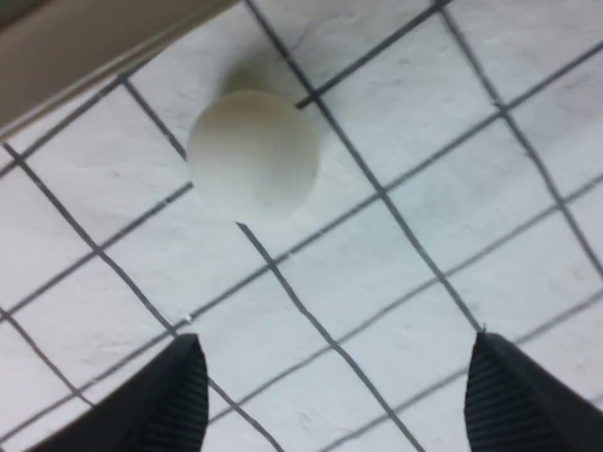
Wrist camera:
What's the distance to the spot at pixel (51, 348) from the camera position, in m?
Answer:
0.221
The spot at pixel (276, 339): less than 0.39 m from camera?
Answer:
yes
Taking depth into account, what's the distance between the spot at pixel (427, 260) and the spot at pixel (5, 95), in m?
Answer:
0.153
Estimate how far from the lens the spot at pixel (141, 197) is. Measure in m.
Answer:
0.201
